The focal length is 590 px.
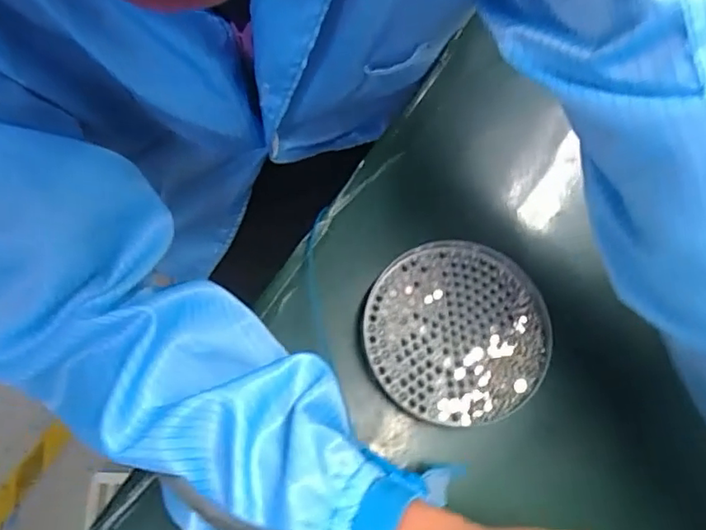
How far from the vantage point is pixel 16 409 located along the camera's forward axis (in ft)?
4.066

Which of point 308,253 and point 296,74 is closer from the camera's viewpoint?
point 296,74

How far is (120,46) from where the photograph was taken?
289 mm

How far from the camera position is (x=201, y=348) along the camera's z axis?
1.070ft

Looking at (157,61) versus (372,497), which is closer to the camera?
(372,497)

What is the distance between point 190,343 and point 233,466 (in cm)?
7.8

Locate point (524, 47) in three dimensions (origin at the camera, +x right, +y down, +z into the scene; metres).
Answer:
(0.075, -0.095, 0.261)

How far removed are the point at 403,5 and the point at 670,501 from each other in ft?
1.051

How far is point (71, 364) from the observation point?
0.312 m

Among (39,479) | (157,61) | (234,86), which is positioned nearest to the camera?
(157,61)

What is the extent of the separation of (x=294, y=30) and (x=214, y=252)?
332 millimetres

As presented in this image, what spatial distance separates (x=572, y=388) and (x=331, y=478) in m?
0.202

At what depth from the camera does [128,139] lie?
390 millimetres

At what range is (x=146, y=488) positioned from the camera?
34.8 centimetres

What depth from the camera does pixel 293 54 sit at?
0.297 m

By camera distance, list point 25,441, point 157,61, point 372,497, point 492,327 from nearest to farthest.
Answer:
1. point 372,497
2. point 157,61
3. point 492,327
4. point 25,441

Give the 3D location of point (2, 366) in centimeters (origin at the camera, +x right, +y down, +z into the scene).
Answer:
(-18.6, 5.4, 30.3)

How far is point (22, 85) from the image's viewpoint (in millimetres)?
279

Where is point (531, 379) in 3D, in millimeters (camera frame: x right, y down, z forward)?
(109, 70, 364)

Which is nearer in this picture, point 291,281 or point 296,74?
point 296,74

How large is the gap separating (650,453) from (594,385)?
0.050 m

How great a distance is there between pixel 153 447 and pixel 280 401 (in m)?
0.065

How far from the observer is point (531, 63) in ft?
0.839
